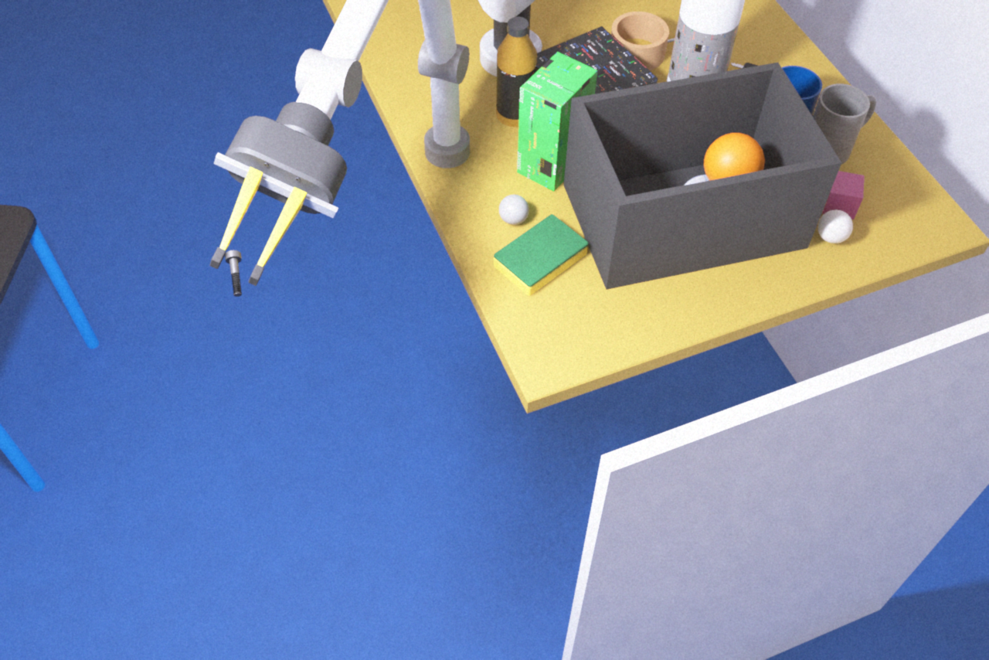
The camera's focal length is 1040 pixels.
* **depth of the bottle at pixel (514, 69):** 1.51 metres.
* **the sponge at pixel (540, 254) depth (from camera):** 1.42 metres.
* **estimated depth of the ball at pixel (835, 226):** 1.44 metres.
